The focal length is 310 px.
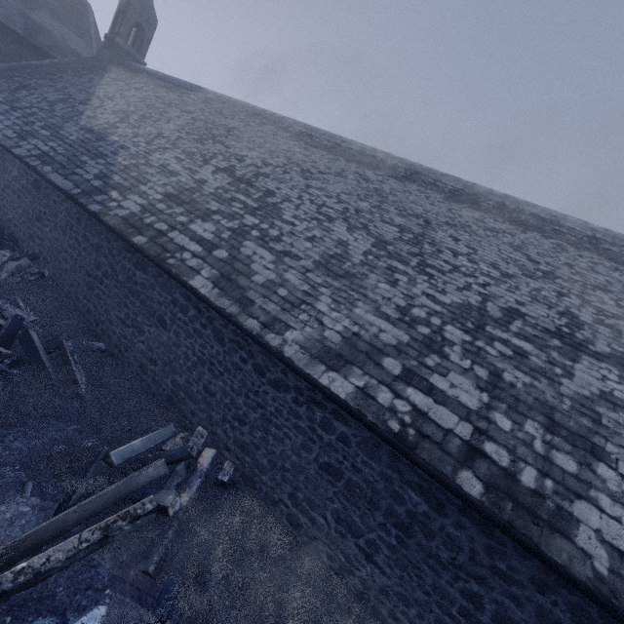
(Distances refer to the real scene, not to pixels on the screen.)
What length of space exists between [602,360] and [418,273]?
3.67 metres

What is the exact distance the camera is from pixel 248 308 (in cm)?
602

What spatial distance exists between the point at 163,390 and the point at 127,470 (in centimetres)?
213

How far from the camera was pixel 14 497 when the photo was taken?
13.3 ft

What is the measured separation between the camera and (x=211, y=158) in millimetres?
10453

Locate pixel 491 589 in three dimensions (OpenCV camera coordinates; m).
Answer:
(2.35, 3.62, 4.07)

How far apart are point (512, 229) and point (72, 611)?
11473 millimetres

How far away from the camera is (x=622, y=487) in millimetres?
4250

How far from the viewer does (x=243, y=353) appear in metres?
5.96

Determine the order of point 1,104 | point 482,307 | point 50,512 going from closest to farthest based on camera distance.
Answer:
1. point 50,512
2. point 482,307
3. point 1,104

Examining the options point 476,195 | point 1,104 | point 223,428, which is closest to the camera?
point 223,428

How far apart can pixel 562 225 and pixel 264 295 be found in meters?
8.92

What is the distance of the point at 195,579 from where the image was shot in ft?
13.6

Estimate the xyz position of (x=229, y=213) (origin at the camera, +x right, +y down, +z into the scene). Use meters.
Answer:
(-2.18, -2.62, 8.26)

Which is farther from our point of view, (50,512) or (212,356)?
(212,356)

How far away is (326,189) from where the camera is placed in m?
9.71

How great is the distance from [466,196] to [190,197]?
8.49 m

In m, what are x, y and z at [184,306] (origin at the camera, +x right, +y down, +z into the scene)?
(-2.72, -0.11, 6.66)

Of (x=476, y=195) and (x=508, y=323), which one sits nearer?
(x=508, y=323)

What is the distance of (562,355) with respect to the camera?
574cm

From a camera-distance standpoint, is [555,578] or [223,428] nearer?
[555,578]

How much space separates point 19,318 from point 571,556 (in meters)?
9.67

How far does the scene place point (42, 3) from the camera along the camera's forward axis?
59.8 feet
